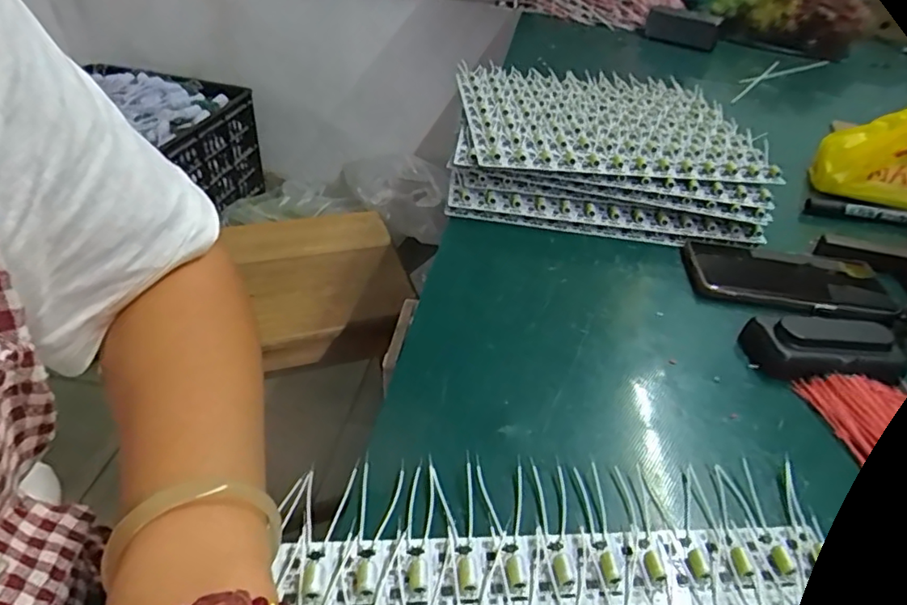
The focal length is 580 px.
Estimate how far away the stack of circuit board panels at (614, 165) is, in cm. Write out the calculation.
Edge pixels: (455, 148), (785, 180)
Actual span ~ 35.8 cm
Span in the image = sqrt((785 - 455)**2 + (180 - 148)**2) = 332 px
Depth = focal length * actual span / span in the image = 580 * 35.8 / 332 = 62.5 cm
